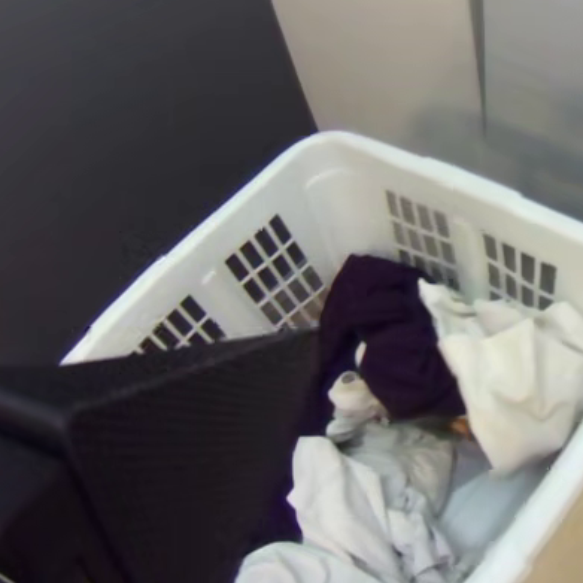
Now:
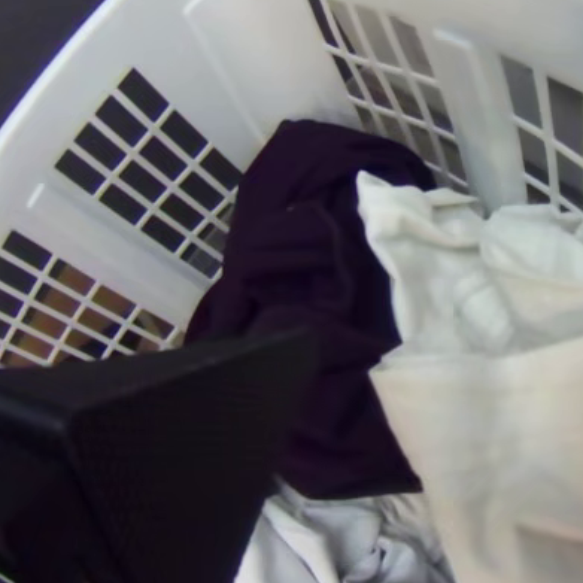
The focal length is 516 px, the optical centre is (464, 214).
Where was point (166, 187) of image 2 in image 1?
[280, 284]
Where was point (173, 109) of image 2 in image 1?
[293, 240]
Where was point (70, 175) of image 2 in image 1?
[231, 268]
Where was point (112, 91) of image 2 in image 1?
[265, 225]
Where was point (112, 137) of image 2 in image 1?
[259, 251]
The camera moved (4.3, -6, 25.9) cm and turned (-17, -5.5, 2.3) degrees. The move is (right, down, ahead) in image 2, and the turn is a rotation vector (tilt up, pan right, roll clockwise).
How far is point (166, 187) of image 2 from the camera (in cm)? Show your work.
Match in image 1: (280, 284)
Lens distortion: too large to triangulate
Estimated depth ≈ 27.8 cm
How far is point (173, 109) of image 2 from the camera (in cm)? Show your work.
Match in image 1: (293, 240)
Lens distortion: too large to triangulate
Estimated depth ≈ 26.6 cm
